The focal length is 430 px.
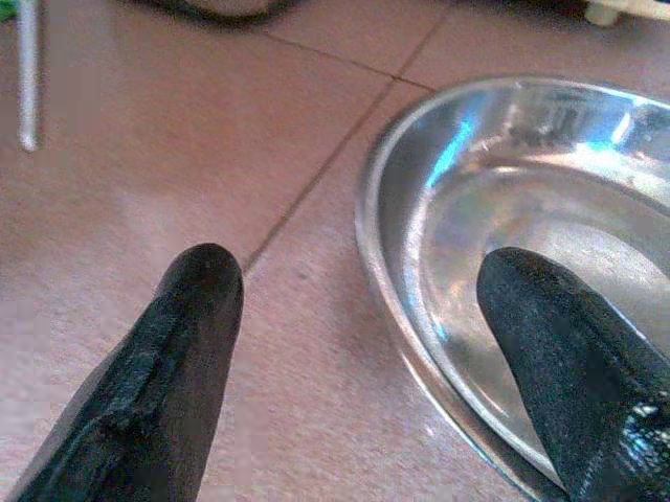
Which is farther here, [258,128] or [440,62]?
[440,62]

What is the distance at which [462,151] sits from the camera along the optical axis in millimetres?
178

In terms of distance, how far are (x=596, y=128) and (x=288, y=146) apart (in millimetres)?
133

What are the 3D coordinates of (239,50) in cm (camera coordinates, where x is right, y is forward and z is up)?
(-5.1, 21.8, 10.3)

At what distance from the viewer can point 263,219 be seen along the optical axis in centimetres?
15.4

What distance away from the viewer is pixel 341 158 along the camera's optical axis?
174mm

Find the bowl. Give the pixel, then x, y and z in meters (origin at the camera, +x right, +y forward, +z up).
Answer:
[525, 199], at (0.074, 0.169, 0.020)

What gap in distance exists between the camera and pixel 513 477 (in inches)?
3.81

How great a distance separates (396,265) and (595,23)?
0.793ft

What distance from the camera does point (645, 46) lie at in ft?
0.844

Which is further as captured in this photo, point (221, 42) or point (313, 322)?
point (221, 42)

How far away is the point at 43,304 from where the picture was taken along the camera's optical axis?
12.7 cm

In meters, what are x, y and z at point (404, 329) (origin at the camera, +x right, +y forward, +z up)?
(0.019, 0.122, -0.023)

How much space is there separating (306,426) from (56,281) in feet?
0.295

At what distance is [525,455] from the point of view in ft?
0.319

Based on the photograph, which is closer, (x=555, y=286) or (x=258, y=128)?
(x=555, y=286)

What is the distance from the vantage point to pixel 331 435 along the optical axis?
111 millimetres

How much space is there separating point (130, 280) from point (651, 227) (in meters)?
0.194
